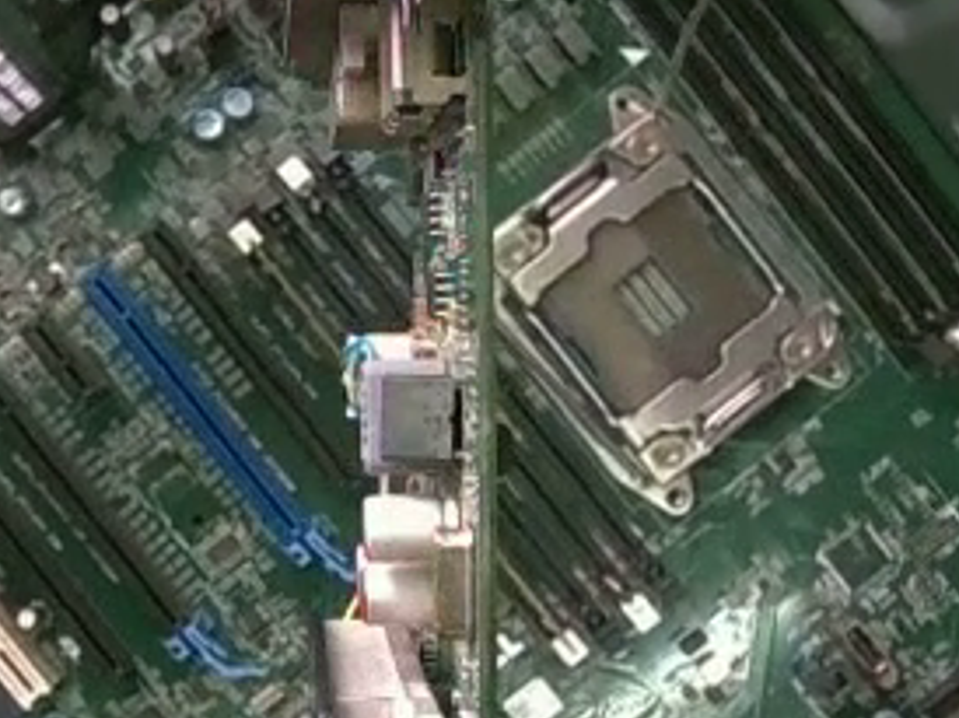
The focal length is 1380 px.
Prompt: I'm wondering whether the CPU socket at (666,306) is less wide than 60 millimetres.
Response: no

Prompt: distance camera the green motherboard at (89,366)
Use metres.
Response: 0.377 metres

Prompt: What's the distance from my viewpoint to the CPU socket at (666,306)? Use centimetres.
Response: 37.9 centimetres

